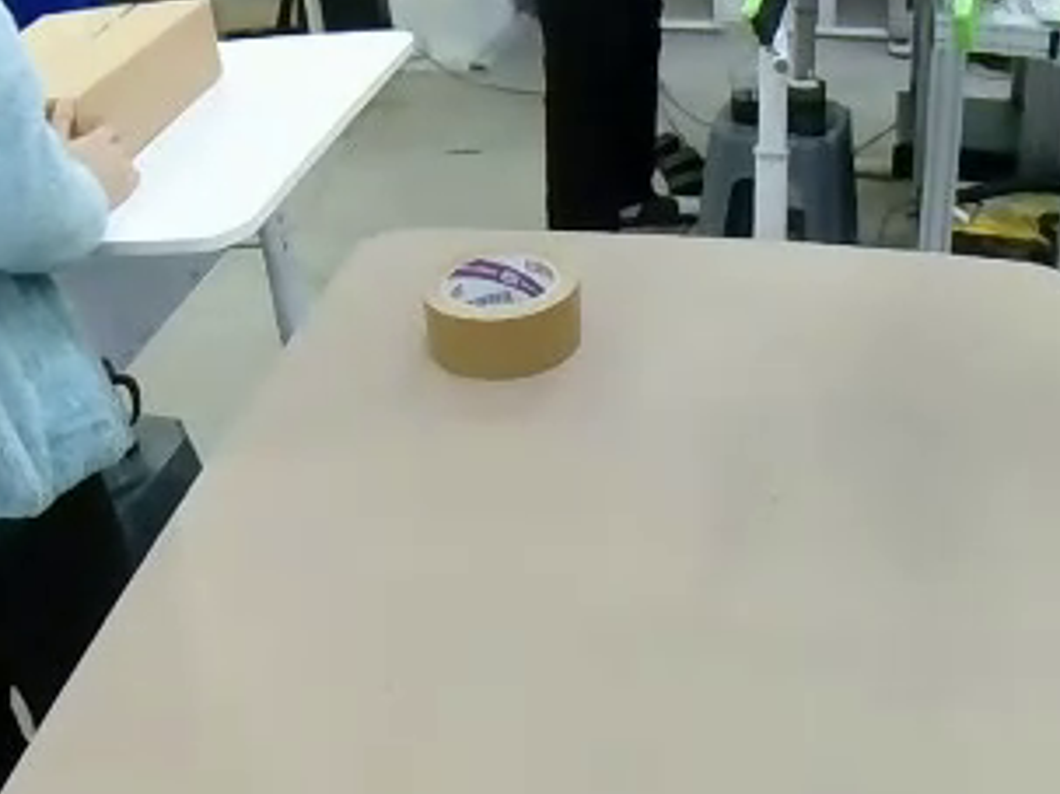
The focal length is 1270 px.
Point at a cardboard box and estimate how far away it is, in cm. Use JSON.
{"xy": [120, 68], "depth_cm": 121.8}
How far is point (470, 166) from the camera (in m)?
3.311
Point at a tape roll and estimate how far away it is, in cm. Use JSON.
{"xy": [502, 316], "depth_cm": 84.3}
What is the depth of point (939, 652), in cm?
63.7
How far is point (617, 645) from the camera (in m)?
0.659
